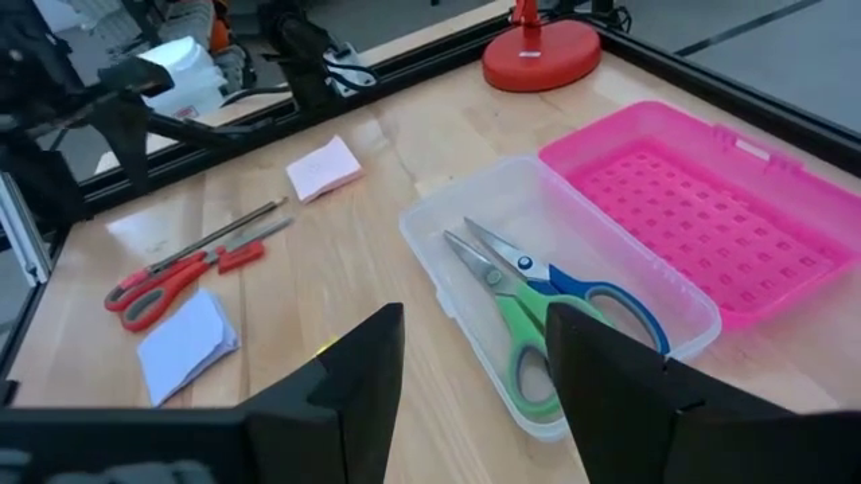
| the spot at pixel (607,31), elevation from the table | 1.8 cm |
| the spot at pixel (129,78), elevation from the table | 17.1 cm |
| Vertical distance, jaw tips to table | 18.0 cm |
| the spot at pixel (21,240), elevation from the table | 3.7 cm |
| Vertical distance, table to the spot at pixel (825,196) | 2.3 cm |
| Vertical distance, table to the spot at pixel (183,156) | 1.6 cm |
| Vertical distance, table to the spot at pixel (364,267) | 0.0 cm |
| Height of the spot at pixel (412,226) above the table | 2.5 cm |
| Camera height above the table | 27.2 cm |
